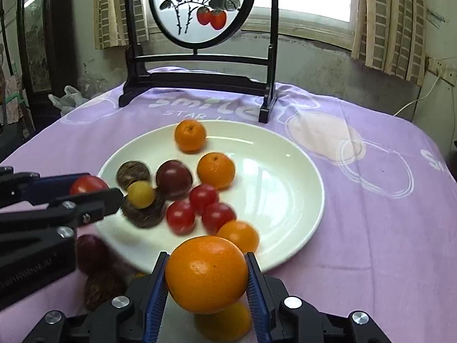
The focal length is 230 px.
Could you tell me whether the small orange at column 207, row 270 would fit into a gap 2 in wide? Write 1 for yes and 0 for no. 1
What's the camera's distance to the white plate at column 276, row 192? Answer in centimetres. Around 26.1 cm.
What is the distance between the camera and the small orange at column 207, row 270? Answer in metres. Around 0.094 m.
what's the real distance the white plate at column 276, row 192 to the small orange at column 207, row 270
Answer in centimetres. Around 18.9 cm.
